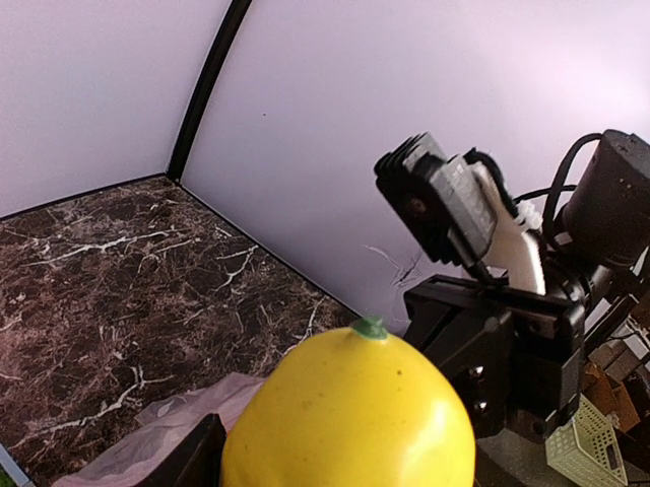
Work out whether the surface at (153, 102) or the surface at (220, 373) is the more distant one.
The more distant is the surface at (153, 102).
Tell me if the surface at (606, 378) is farther away than the surface at (473, 137). Answer yes or no.
Yes.
Let me know the depth of the surface at (34, 412). Measure in m.
About 0.26 m.
Report the depth value at the surface at (530, 89). Measure in m.
Looks like 0.49 m.
The surface at (33, 308) is how far from the camera in m?
0.35 m, roughly.
